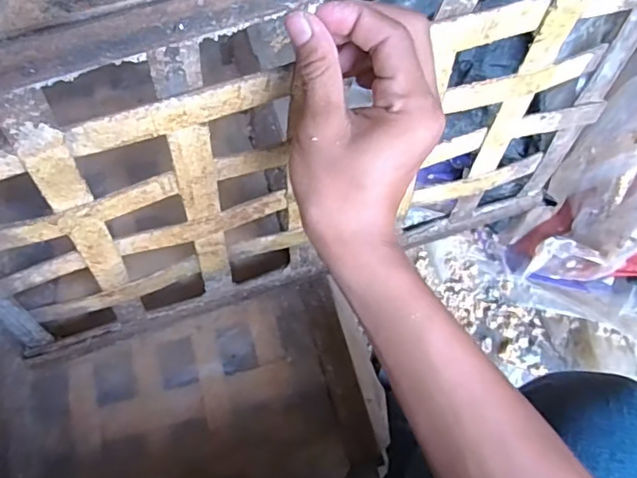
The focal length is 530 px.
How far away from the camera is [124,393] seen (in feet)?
1.54

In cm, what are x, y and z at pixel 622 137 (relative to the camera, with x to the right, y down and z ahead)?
(41.1, -14.3, 80.2)

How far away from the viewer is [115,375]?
0.47m

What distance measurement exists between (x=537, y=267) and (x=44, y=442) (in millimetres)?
701

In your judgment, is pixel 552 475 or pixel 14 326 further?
pixel 14 326

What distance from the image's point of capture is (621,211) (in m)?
0.80

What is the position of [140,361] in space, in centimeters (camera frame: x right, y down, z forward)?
(-16.9, 11.5, 48.1)

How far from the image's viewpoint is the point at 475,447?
10.40 inches

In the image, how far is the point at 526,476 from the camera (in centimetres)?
25.8

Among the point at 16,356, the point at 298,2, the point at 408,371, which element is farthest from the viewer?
the point at 16,356

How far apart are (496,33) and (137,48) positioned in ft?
0.75

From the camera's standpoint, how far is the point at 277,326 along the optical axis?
513 millimetres

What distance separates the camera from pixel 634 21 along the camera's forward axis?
39.3 centimetres

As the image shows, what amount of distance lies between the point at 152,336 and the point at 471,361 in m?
0.32

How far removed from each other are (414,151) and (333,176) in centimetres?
4.0

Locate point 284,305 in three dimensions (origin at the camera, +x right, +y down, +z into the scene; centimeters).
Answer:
(-3.7, 6.4, 52.0)

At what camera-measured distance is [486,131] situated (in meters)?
0.44

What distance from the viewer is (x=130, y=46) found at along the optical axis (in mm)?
228

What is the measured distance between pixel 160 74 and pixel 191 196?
0.379 ft

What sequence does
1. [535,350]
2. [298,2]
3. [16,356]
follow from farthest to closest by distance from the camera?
[535,350]
[16,356]
[298,2]

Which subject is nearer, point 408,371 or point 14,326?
point 408,371

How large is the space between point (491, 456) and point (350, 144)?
157 mm

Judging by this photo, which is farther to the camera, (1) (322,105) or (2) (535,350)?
(2) (535,350)
